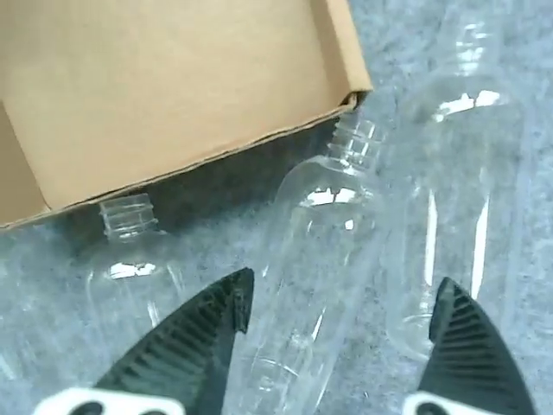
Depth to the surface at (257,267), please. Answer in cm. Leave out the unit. 16.8
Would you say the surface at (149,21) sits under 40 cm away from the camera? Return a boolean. true
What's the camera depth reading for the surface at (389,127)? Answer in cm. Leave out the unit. 15.1
